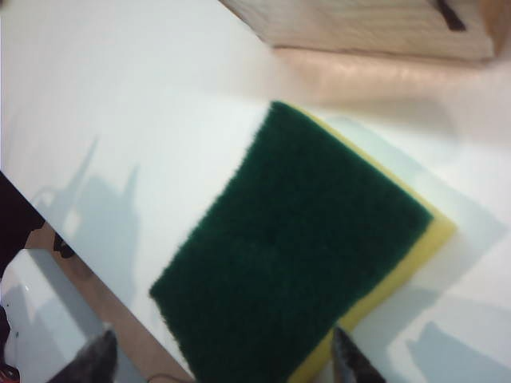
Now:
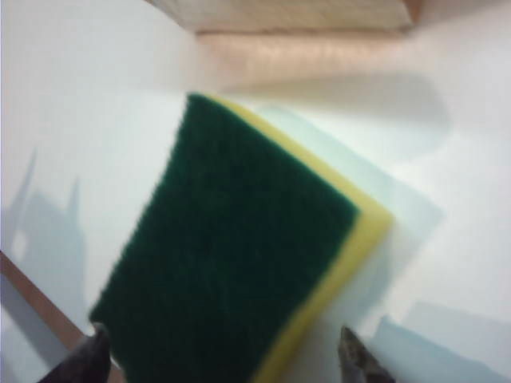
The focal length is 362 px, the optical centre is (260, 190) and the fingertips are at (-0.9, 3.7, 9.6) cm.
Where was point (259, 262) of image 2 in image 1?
[325, 257]
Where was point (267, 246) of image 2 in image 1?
[335, 243]
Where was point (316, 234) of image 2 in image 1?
[387, 235]
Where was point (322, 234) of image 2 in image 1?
[393, 235]
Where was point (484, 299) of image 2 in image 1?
out of view
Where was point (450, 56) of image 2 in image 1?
out of view
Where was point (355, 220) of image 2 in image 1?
[428, 225]
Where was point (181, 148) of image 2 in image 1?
[258, 147]
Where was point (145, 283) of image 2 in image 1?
[211, 266]
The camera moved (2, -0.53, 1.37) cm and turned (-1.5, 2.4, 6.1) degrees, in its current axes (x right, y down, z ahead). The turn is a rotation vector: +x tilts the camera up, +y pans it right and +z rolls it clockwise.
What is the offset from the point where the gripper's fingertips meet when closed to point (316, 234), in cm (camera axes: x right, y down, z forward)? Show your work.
In image 1: (387, 235)
Lens distortion: small
With the camera's turn undone = (387, 235) rotated by (1.5, -2.4, -6.1) degrees = (373, 212)
Shift in x = 373 − 316 = 57 px
Pixels from centre = 373 − 260 = 113 px
Depth = (focal length × move right − pixels from centre × move ahead) ÷ shift = (362 × 2 − 113 × 1.37) ÷ 57 = (724 − 154.81) ÷ 57 = 569.19 ÷ 57 = 10.0 cm
Right of the camera = (x − centre x) × depth ÷ focal length = (316 − 260) × 10.0 ÷ 362 = 1.5 cm
Down from the camera = (y − centre y) × depth ÷ focal length = (234 − 190) × 10.0 ÷ 362 = 1.2 cm
From the fingertips = (right, down, depth) − fingertips = (1.5, 1.2, 10.0) − (-0.9, 3.7, 9.6) = (2.4, -2.5, 0.4) cm
Is that point where the fingertips would close? no
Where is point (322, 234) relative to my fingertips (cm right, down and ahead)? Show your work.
In image 1: (393, 235)
Lens distortion: small
With the camera's turn undone = (393, 235) rotated by (1.5, -2.4, -6.1) degrees = (379, 212)
Shift in x = 379 − 322 = 57 px
Pixels from centre = 379 − 260 = 119 px
Depth = (focal length × move right − pixels from centre × move ahead) ÷ shift = (362 × 2 − 119 × 1.37) ÷ 57 = (724 − 163.03) ÷ 57 = 560.97 ÷ 57 = 9.8 cm
Right of the camera = (x − centre x) × depth ÷ focal length = (322 − 260) × 9.8 ÷ 362 = 1.7 cm
Down from the camera = (y − centre y) × depth ÷ focal length = (234 − 190) × 9.8 ÷ 362 = 1.2 cm
From the fingertips = (right, down, depth) − fingertips = (1.7, 1.2, 9.8) − (-0.9, 3.7, 9.6) = (2.6, -2.5, 0.2) cm
Is that point where the fingertips would close? no
